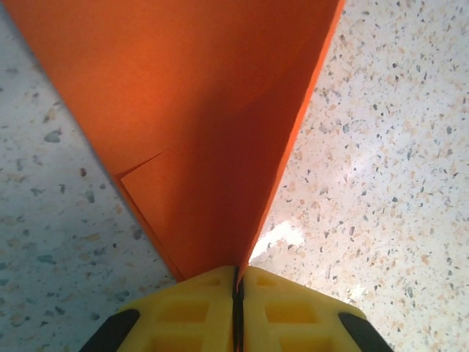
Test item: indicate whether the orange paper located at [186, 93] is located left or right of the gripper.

left

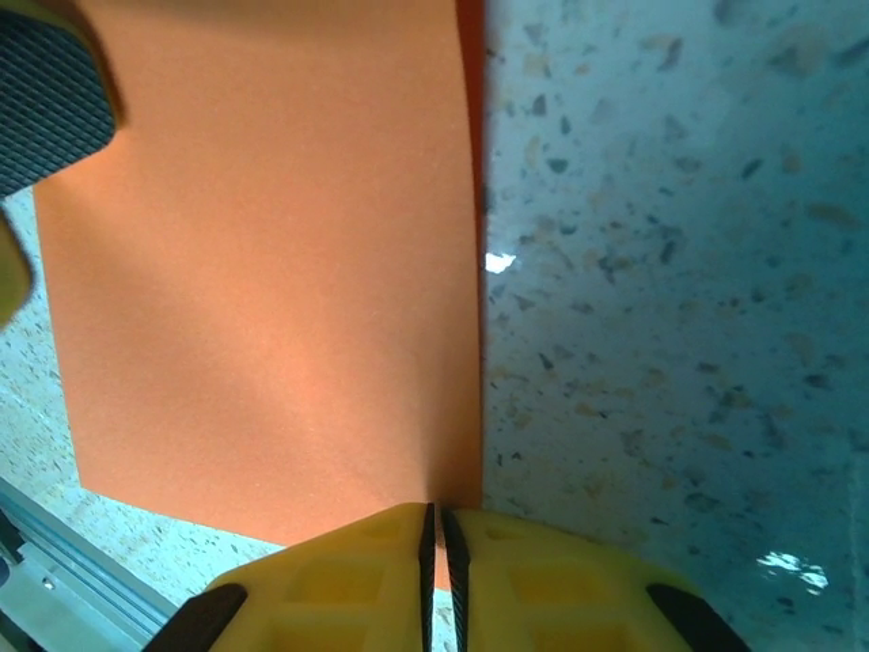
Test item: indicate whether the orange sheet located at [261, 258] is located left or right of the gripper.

left

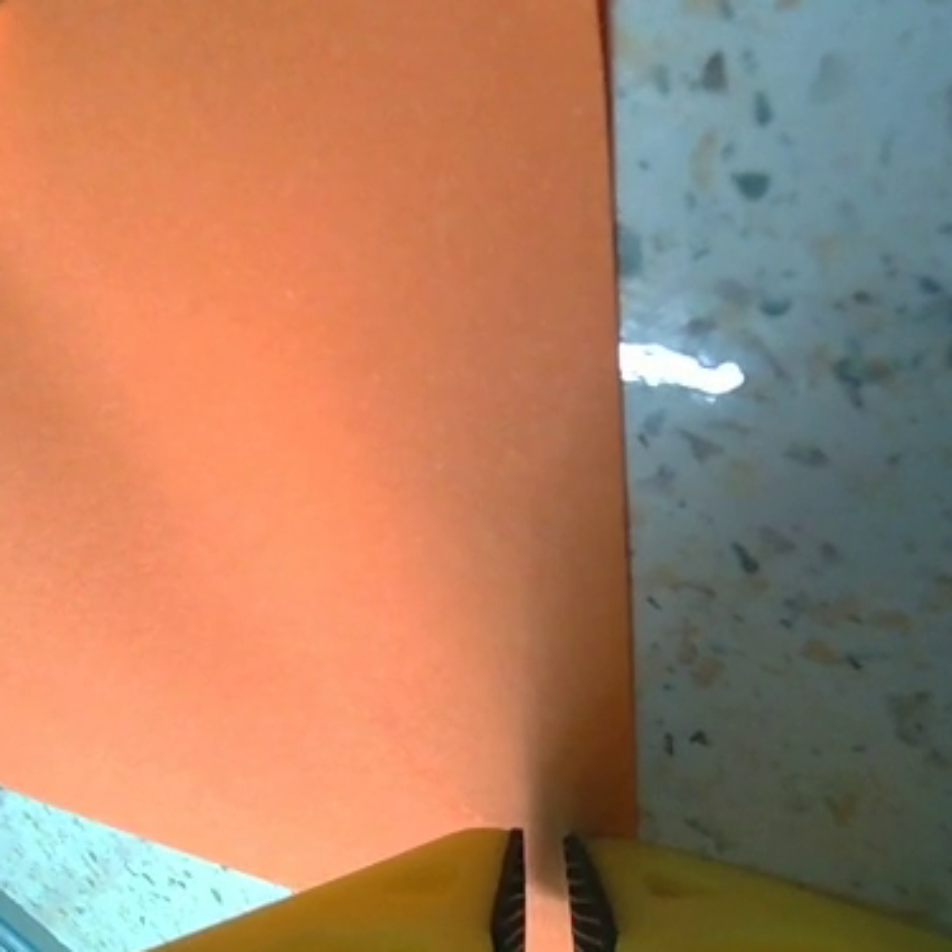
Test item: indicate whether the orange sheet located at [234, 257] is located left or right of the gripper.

left

